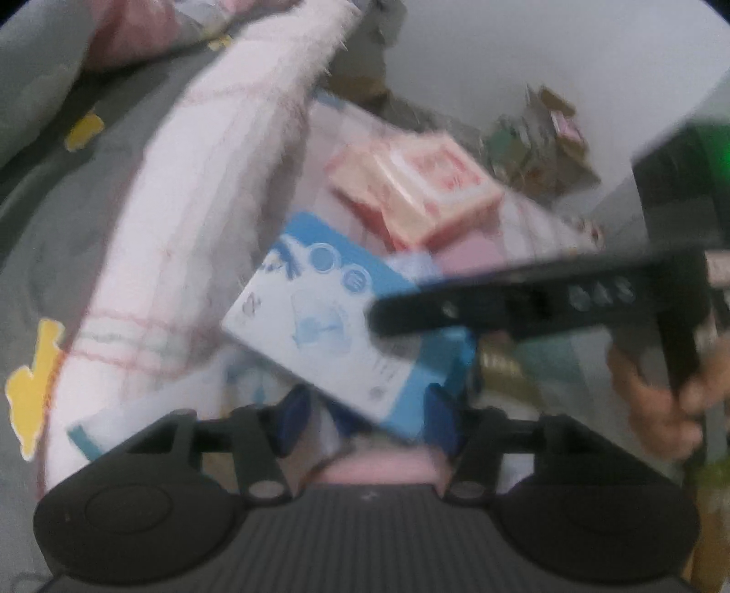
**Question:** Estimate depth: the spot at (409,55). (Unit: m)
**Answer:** Roughly 1.341 m

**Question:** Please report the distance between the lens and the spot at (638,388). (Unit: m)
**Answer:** Roughly 0.128 m

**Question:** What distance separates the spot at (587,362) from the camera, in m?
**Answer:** Roughly 0.214 m

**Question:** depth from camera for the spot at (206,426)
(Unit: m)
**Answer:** Roughly 0.086 m

